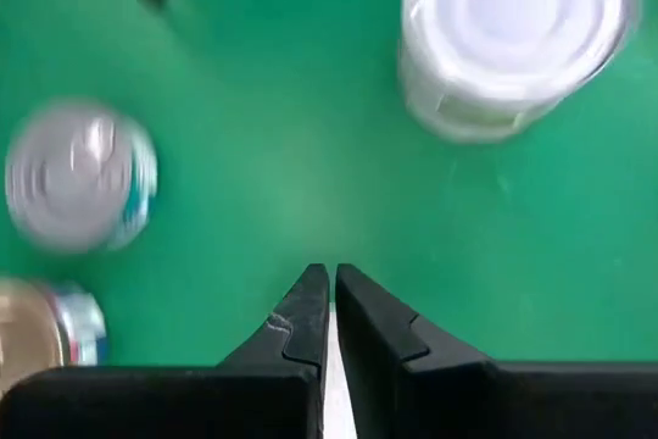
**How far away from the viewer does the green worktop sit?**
About 248 millimeters.

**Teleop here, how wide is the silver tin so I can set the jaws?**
About 95 millimeters.

